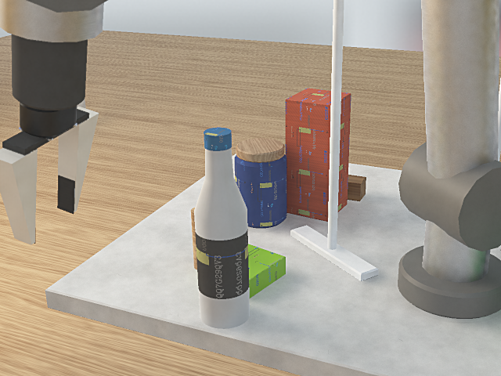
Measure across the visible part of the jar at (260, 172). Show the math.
True size: about 13.7 cm
Opposite edges: (260, 138), (260, 228)
Size in pixels = 228 - 138 = 90 px
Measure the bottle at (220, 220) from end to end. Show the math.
True size: about 23.5 cm
Opposite edges: (217, 127), (225, 328)
Size in pixels = sqrt((225 - 217)^2 + (328 - 127)^2) = 201 px
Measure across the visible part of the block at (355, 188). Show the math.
True size: about 4.2 cm
Opposite edges: (355, 200), (357, 175)
Size in pixels = sqrt((357 - 355)^2 + (200 - 175)^2) = 25 px
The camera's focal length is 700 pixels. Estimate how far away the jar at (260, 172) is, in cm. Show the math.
Distance from the camera = focal length * true size / size in pixels = 700 * 13.7 / 90 = 106.6 cm
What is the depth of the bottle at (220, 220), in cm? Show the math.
Distance from the camera = focal length * true size / size in pixels = 700 * 23.5 / 201 = 81.8 cm
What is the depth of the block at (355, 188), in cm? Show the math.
Distance from the camera = focal length * true size / size in pixels = 700 * 4.2 / 25 = 117.6 cm
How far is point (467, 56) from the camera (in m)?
0.719
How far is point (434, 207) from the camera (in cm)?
80.2
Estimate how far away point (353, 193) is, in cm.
114.5
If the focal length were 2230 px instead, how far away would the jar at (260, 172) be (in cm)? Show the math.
Distance from the camera = focal length * true size / size in pixels = 2230 * 13.7 / 90 = 339.5 cm
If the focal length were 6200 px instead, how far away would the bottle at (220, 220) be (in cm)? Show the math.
Distance from the camera = focal length * true size / size in pixels = 6200 * 23.5 / 201 = 724.9 cm
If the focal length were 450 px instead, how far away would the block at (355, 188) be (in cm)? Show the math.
Distance from the camera = focal length * true size / size in pixels = 450 * 4.2 / 25 = 75.6 cm
